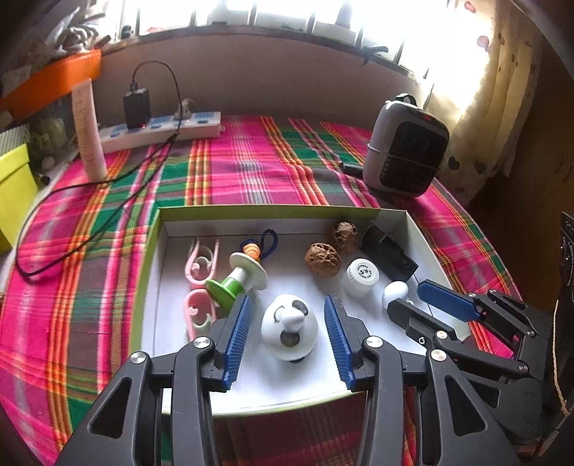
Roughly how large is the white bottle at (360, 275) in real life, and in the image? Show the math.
Actual size ~ 3.3 cm
Edges: (347, 293), (372, 262)
Size in pixels = sqrt((372 - 347)**2 + (293 - 262)**2) = 40 px
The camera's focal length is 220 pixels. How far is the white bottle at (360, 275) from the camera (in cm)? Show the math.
Depth = focal length * actual size / size in pixels = 220 * 3.3 / 40 = 18.1 cm
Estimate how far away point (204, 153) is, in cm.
28.1
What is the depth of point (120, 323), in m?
0.123
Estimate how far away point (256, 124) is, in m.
0.384
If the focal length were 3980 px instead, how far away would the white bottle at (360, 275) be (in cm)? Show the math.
Depth = focal length * actual size / size in pixels = 3980 * 3.3 / 40 = 328.4 cm
